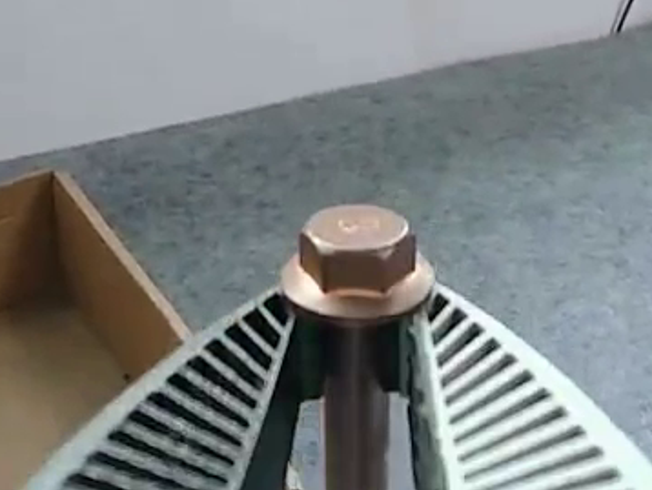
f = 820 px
Query: Quick one: depth of the spot at (6, 97)? In millimeters, please.
Result: Approximately 555 millimeters.
Query: Can you tell how far the spot at (388, 183) is from the camera? In millimeters, please.
Result: It's roughly 561 millimeters from the lens.
Query: I need to know: is the copper bolt at (354, 257) over 84 millimeters from the camera? Return a boolean.
Result: true
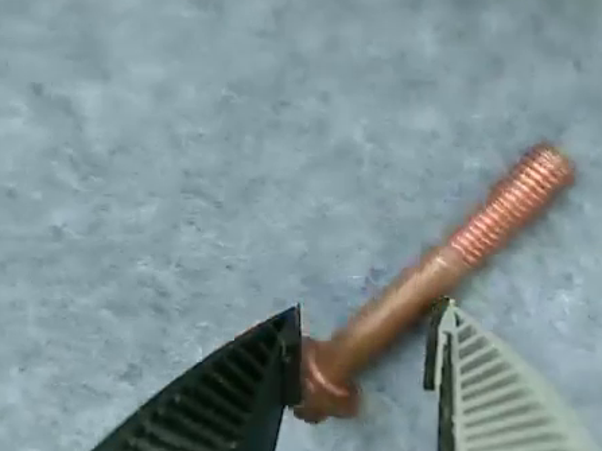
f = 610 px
Query: Quick one: depth of the spot at (166, 135)? In millimeters, please.
Result: Approximately 134 millimeters.
Query: Can you tell how far the spot at (72, 275) is from the camera? In millimeters, please.
Result: It's roughly 148 millimeters from the lens.
Query: I need to know: is the copper-coloured bolt at (439, 263) over 200 millimeters from the camera? Return a boolean.
Result: false
